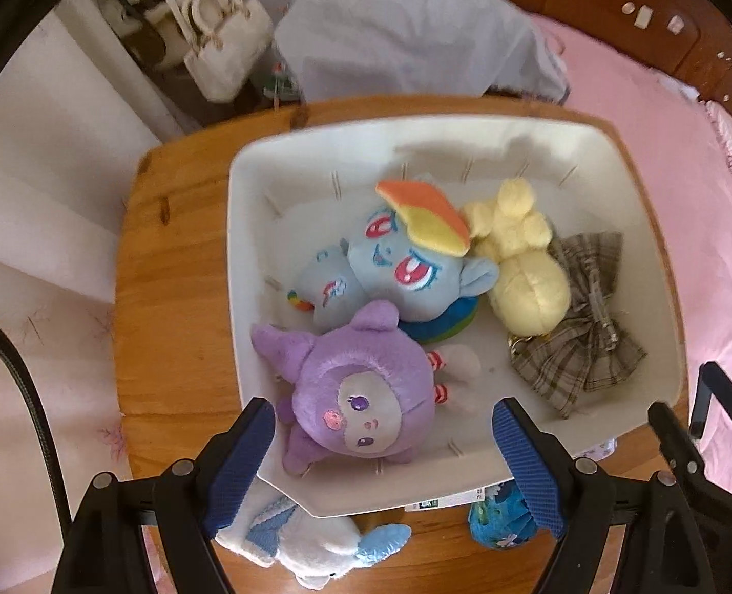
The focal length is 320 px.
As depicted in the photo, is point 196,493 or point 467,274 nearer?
point 196,493

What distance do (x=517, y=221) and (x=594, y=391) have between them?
0.547 feet

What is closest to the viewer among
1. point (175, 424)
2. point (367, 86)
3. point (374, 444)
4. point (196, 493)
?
point (196, 493)

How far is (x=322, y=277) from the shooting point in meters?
0.20

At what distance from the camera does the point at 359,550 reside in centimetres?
16.0

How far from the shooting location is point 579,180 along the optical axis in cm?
22.9

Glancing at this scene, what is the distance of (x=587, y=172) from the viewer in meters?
0.22

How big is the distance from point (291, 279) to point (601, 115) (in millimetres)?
683

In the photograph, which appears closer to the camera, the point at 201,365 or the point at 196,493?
the point at 196,493

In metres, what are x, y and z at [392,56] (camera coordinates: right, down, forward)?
(0.037, -0.399, 0.406)

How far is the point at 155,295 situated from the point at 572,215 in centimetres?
40.1

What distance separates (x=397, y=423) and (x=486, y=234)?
0.448 ft

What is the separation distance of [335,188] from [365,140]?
5.4 centimetres

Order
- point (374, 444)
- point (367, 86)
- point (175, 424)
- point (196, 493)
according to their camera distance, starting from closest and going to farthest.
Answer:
1. point (196, 493)
2. point (374, 444)
3. point (175, 424)
4. point (367, 86)

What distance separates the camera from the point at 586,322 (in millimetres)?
221

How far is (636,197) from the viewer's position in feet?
0.57

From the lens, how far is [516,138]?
20.6 centimetres

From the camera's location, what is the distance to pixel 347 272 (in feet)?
0.65

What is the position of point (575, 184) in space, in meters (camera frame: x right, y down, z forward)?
(0.193, -0.109, 0.234)

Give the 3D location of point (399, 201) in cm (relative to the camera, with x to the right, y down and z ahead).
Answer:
(2.0, -5.9, 18.8)

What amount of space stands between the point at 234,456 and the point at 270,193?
199mm

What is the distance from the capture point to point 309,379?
0.17 m

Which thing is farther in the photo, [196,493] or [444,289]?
[444,289]
